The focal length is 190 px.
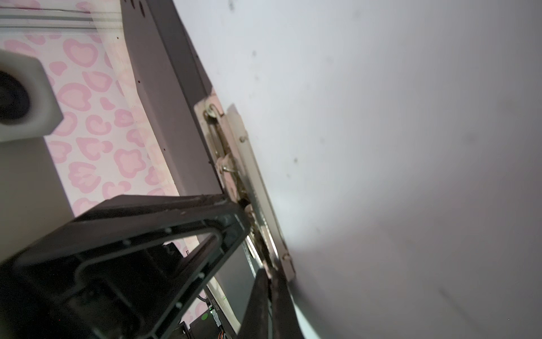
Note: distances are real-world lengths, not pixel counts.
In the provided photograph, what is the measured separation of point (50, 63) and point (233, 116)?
2.509ft

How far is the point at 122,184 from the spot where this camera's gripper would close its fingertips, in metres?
0.691

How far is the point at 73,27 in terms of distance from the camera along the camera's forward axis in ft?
1.696

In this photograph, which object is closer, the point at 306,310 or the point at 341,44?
the point at 341,44

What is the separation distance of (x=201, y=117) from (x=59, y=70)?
2.409 feet

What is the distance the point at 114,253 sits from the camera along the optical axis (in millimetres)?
76

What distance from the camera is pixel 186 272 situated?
0.093 meters

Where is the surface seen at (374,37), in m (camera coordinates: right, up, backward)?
(0.018, 0.021, -0.032)

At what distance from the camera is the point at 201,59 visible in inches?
2.83

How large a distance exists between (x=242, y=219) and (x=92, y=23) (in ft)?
2.527

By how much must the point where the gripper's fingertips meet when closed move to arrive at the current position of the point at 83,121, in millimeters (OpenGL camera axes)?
(-538, 180, -454)

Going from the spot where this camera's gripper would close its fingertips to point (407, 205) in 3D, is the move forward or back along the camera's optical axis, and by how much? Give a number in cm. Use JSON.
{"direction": "back", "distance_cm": 5.9}

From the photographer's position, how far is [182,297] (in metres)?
0.091

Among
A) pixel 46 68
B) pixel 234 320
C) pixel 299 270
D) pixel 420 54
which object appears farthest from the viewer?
pixel 46 68

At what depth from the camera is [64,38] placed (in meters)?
0.521

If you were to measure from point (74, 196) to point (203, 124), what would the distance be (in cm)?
70.5

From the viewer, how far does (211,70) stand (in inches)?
2.72

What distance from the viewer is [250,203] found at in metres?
0.091

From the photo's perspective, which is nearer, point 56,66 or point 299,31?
point 299,31

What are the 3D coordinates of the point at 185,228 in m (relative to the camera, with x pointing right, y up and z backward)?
(-0.039, -0.025, -0.087)

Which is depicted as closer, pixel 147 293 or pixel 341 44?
pixel 341 44

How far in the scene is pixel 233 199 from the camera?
0.098 m

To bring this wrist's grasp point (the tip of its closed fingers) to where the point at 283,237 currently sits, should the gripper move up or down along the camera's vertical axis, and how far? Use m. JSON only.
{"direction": "up", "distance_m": 0.022}

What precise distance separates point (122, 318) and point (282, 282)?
7.2 centimetres

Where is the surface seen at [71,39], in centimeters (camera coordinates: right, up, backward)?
(-55.3, 33.8, -52.9)

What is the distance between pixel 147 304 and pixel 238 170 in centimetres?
7.3

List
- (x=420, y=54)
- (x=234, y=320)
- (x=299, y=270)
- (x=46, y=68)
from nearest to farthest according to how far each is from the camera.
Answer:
(x=420, y=54) < (x=299, y=270) < (x=234, y=320) < (x=46, y=68)
